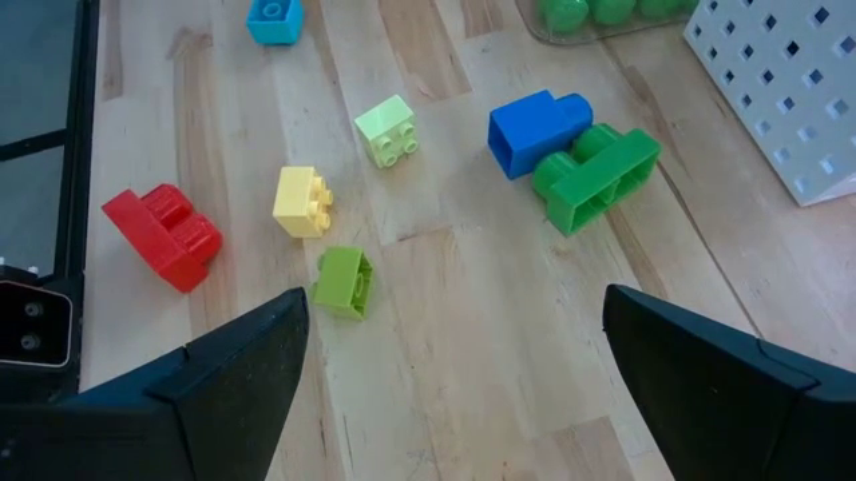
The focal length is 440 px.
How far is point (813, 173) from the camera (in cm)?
23.0
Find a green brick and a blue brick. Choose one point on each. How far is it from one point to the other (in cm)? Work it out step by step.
Green brick: at (583, 179), depth ≈ 23.1 cm
Blue brick: at (537, 124), depth ≈ 24.9 cm
Offset in the image plane ≈ 3.9 cm
Depth offset = 24.9 - 23.1 = 1.8 cm
Total distance = √(offset in the image plane² + depth offset²) = √(3.9² + 1.8²) = 4.3 cm
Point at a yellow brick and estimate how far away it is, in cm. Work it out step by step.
Position in the image: (304, 195)
Edge pixels: (302, 167), (302, 237)
Apparent size = 237 - 167 = 70 px
True size ≈ 4.1 cm
Distance = focal length × true size / apparent size = 440 × 4.1 / 70 = 25.8 cm
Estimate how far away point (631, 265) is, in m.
0.243
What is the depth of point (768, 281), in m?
0.232
